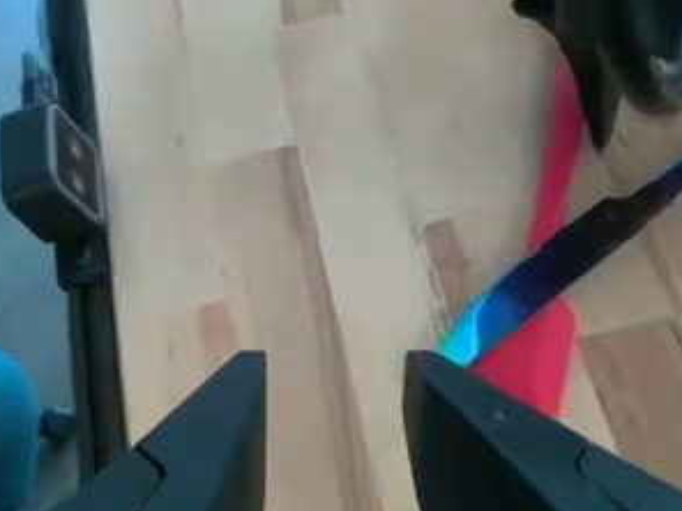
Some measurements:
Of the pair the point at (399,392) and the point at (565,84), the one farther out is the point at (565,84).
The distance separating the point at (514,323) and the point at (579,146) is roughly 8.8 cm.
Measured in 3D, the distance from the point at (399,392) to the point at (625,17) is 15.6 cm.
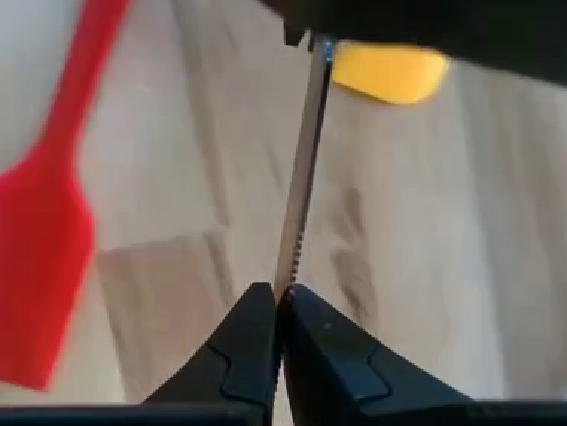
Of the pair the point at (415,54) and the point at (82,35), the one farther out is the point at (415,54).
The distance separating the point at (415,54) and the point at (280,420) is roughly 12.7 cm.
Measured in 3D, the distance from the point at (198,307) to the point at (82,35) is 9.0 cm.
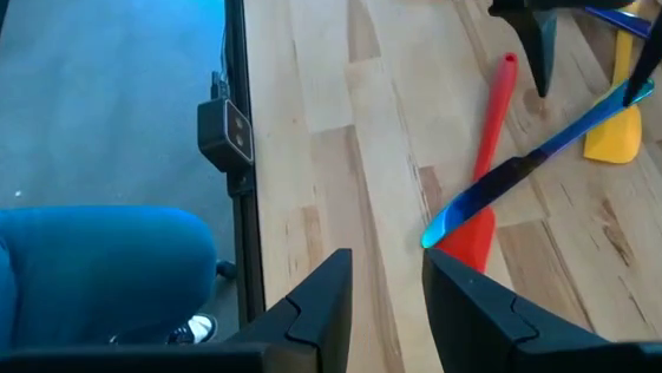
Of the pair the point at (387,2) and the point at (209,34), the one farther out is the point at (209,34).
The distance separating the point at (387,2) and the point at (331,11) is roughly 6.0 cm.
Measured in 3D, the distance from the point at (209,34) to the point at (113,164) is 66.5 cm.
